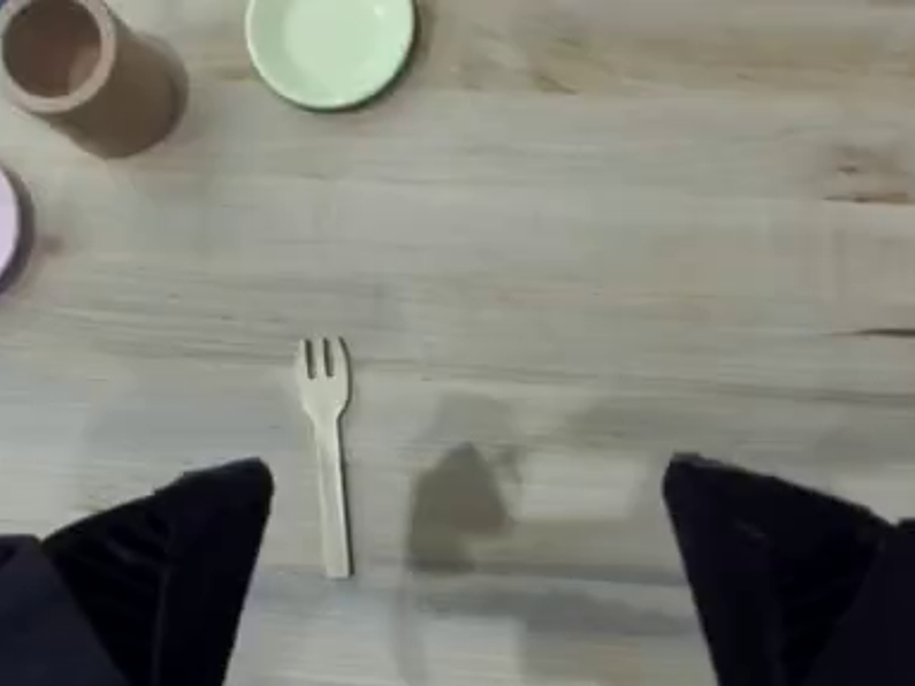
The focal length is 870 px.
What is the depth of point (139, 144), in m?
0.416
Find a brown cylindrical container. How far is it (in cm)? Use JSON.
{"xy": [86, 75], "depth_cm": 40.0}
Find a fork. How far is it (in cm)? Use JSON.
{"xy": [320, 353], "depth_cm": 40.8}
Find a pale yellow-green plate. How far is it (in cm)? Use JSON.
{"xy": [332, 46], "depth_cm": 41.2}
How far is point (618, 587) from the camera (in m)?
0.394
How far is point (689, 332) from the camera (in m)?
0.396
